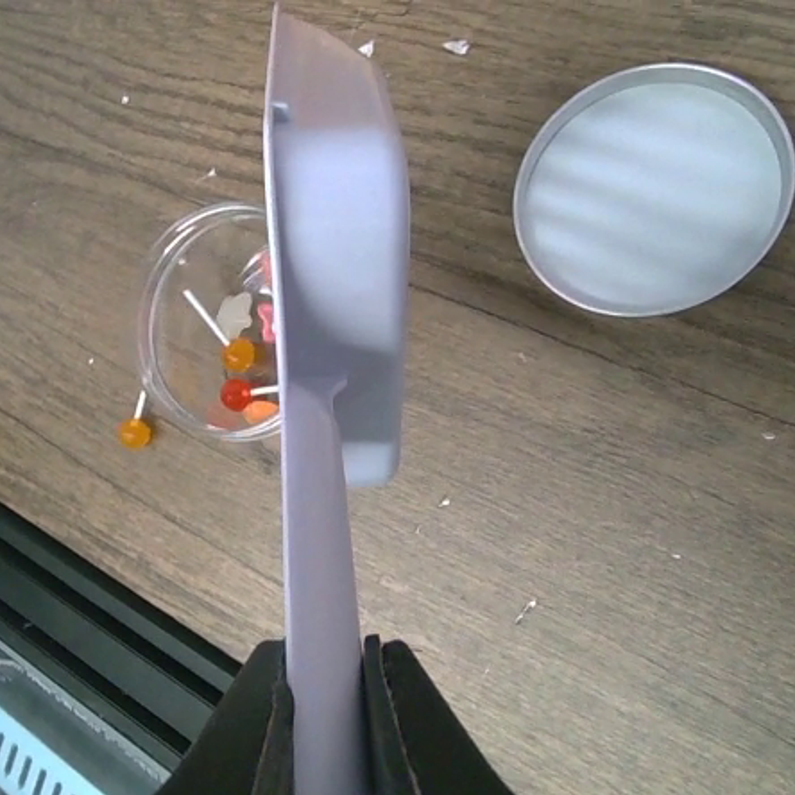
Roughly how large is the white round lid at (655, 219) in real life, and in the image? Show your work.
Physical span ≈ 8.5 cm
Endpoints: (655, 67), (655, 314)
Apparent span = 314 - 67 = 247 px
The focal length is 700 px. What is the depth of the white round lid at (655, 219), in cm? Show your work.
Depth = focal length × physical span / apparent span = 700 × 8.5 / 247 = 24.1 cm
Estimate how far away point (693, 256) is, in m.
0.232
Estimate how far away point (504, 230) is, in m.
0.263
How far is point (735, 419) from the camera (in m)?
0.230
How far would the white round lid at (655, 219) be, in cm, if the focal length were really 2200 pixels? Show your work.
Depth = focal length × physical span / apparent span = 2200 × 8.5 / 247 = 75.7 cm
